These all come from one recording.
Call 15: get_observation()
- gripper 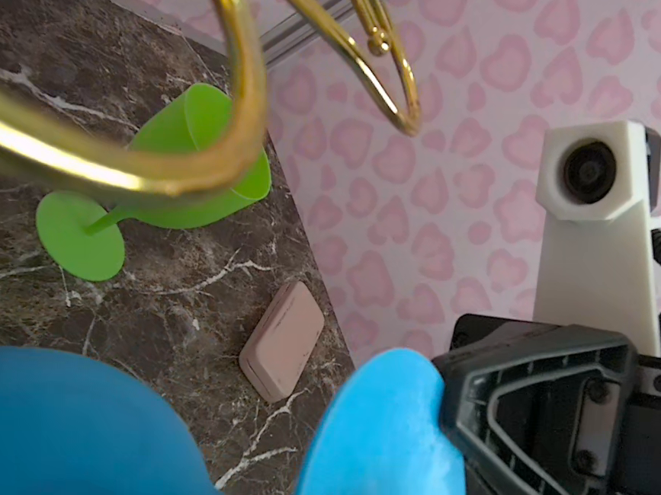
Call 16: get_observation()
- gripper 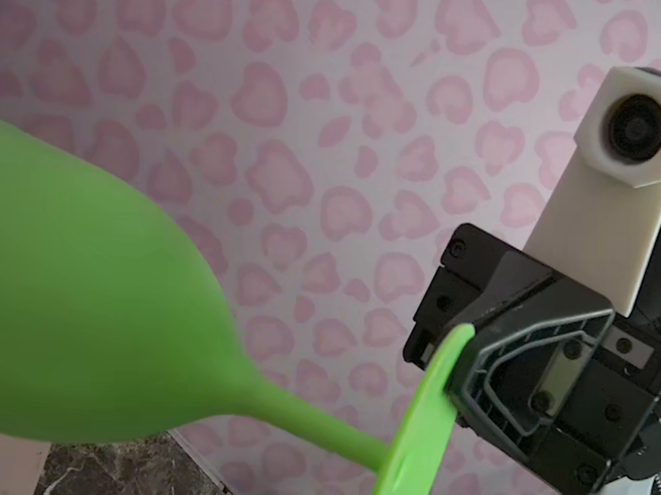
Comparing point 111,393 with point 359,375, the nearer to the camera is point 111,393.
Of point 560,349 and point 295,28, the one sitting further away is point 295,28.
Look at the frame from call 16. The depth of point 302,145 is 0.701 metres.
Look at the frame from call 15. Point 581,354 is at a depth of 0.149 metres.
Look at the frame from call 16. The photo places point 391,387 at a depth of 0.745 metres.
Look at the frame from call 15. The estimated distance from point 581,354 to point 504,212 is 0.639 metres.
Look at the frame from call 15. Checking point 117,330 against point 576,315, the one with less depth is point 576,315.
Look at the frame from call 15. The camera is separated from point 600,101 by 0.691 metres.
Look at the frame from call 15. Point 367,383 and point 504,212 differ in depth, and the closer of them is point 367,383.
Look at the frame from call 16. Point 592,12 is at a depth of 0.618 metres.
